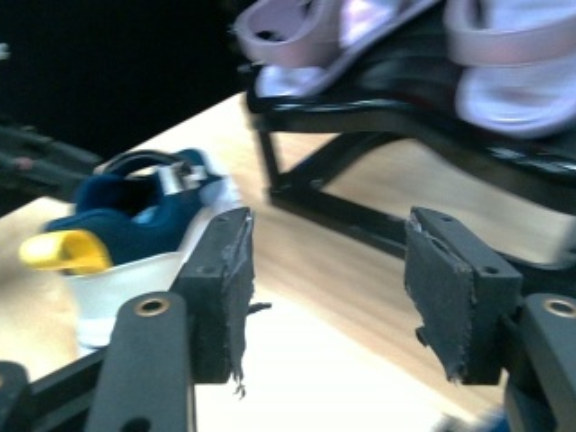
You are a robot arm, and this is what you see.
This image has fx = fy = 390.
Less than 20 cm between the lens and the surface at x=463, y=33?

Yes.

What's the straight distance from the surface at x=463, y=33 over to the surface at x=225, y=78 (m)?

1.278 m.

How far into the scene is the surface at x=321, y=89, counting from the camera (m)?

0.264 m.

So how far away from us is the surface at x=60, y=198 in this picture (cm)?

29.5 cm.

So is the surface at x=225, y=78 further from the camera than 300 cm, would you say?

No.

